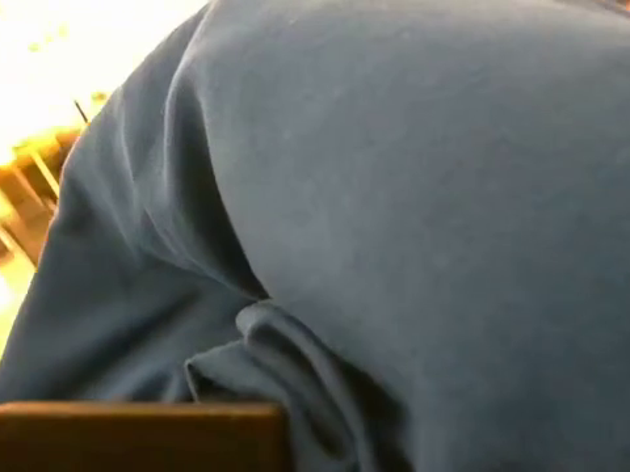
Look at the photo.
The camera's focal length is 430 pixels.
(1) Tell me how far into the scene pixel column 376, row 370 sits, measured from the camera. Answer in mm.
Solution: 61
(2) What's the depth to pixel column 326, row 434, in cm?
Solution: 6.3
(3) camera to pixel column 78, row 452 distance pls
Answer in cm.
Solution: 3.5
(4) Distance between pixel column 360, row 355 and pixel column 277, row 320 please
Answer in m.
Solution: 0.016
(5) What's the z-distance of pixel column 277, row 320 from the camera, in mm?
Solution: 71
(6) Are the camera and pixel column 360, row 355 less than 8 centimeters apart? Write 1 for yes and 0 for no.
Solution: 1
